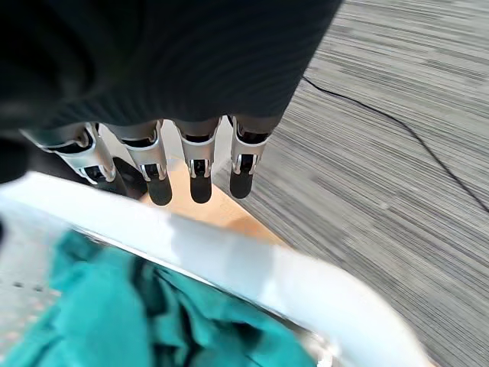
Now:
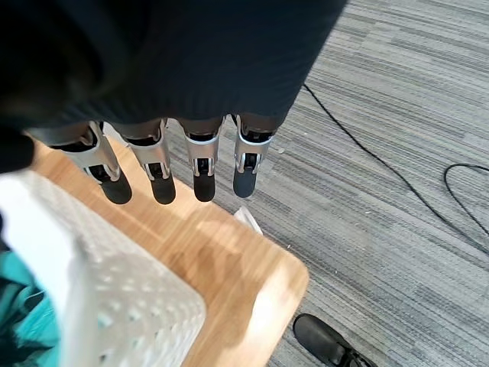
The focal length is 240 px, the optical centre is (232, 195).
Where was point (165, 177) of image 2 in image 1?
on the gripper
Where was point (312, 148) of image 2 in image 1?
[427, 209]
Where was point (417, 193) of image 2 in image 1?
out of view
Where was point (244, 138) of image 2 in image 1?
on the gripper
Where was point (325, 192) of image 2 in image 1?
[443, 268]
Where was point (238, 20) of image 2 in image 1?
on the gripper
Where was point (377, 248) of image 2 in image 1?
out of view
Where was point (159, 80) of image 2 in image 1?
on the gripper
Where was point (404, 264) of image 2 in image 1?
out of view
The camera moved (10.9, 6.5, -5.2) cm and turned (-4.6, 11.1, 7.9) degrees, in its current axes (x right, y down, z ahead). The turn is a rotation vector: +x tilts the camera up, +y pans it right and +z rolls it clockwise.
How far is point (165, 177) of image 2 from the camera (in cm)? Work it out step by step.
Match in image 1: it moves with the camera, so can't triangulate
Depth by eye ≈ 13.0 cm
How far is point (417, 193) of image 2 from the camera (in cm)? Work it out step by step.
Match in image 1: out of view, so can't triangulate
Depth by eye ≈ 62.1 cm
